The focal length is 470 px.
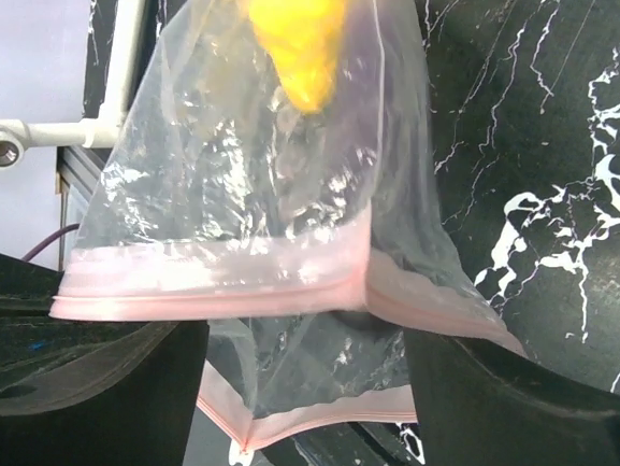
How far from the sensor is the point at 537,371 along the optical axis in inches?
3.37

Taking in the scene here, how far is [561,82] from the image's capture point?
25.0 cm

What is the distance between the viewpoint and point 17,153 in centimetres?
45.9

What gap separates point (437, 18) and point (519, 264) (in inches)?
6.23

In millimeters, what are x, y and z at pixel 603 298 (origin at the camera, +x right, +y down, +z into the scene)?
(160, 36, 251)

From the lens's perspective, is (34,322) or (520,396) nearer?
(520,396)

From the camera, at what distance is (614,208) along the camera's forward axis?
241mm

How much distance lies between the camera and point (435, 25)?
0.29 m

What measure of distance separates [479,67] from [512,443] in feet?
0.83

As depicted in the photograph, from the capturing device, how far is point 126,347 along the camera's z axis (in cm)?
9.8

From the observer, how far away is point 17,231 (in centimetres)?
72.8

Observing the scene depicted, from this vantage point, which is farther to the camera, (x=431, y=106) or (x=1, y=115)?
(x=1, y=115)

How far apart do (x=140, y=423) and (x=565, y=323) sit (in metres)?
0.25

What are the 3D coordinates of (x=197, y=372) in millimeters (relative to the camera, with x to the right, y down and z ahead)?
(-33, 41, 137)

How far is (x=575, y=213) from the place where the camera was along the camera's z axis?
0.25m

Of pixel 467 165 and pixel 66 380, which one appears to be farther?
pixel 467 165

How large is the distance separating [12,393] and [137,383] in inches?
0.90

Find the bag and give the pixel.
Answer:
(219, 196)
